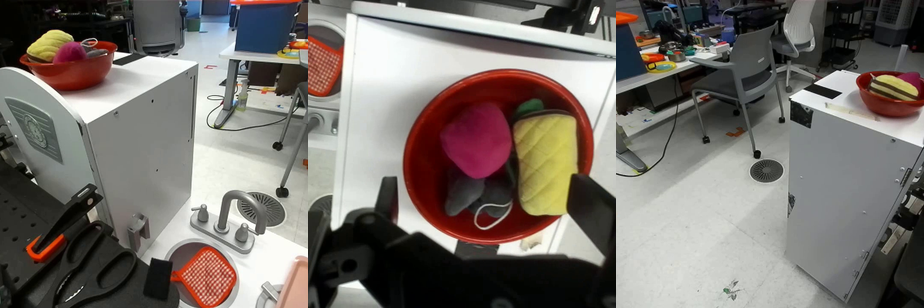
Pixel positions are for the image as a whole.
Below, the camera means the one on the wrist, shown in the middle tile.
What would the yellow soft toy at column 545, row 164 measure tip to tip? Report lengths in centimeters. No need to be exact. The maximum extent of the yellow soft toy at column 545, row 164 is roughly 8 centimeters.
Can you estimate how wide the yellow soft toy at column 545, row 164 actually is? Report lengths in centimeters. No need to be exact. The yellow soft toy at column 545, row 164 is approximately 4 centimeters in width.
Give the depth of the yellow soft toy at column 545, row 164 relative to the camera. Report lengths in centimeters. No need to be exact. The photo places the yellow soft toy at column 545, row 164 at a depth of 24 centimeters.
